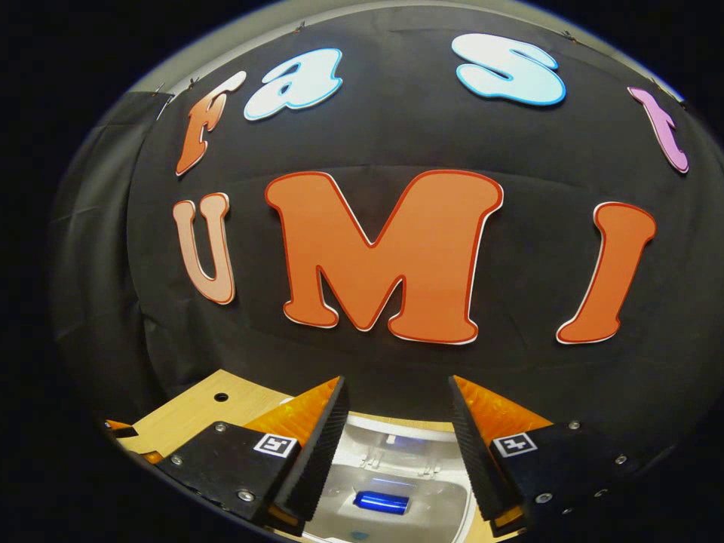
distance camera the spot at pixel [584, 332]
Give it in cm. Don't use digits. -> twenty-nine centimetres
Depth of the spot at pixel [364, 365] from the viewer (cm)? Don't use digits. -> forty-six centimetres
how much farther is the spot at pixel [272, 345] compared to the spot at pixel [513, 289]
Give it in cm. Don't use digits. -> twenty-three centimetres
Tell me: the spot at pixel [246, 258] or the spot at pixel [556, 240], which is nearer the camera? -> the spot at pixel [556, 240]
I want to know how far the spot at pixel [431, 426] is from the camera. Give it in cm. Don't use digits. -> forty-nine centimetres
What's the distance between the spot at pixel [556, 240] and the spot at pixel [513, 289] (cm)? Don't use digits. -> eleven centimetres
